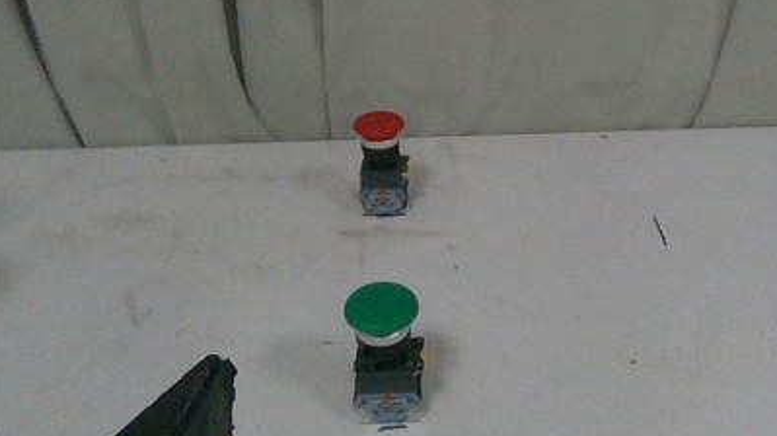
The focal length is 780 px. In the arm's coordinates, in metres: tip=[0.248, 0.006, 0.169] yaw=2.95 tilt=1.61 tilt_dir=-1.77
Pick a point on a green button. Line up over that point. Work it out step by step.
Green button: at (380, 310)
Going straight down, the gripper lands: below the picture
Offset right in the picture ~ -0.050 m
Offset up in the picture ~ 0.246 m
Picture right, in the arm's axes = (cos(yaw), sin(yaw)) = (cos(2.95), sin(2.95)) = (-0.982, 0.190)
Picture up, in the arm's axes = (-sin(yaw), cos(yaw)) = (-0.190, -0.982)
Move = offset right * picture right + offset up * picture up = -0.050 * (-0.982, 0.190) + 0.246 * (-0.190, -0.982) = (0.002, -0.251) m
New position = tip + move = (0.248, 0.006) + (0.002, -0.251) = (0.250, -0.245) m
Length of the move = sqrt(0.002**2 + (-0.251)**2) = 0.251 m
Lined up already (within 0.02 m)? 0.251 >= 0.02, so no
